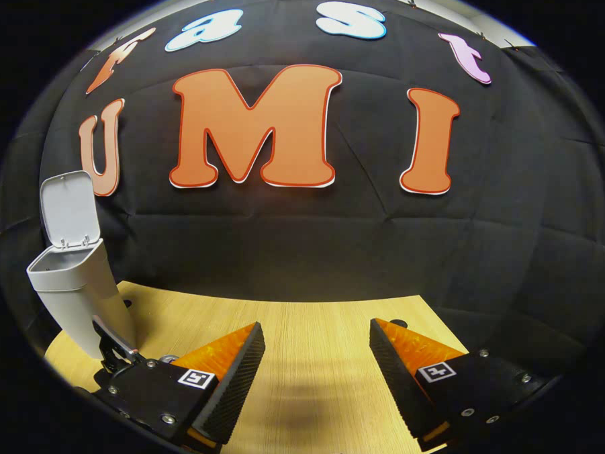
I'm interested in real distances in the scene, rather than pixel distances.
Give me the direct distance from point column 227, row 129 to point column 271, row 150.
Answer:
Around 114 millimetres.
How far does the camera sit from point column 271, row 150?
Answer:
The camera is 423 millimetres from point column 271, row 150.
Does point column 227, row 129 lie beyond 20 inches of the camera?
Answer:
No.
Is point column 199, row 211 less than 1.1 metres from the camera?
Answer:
Yes.
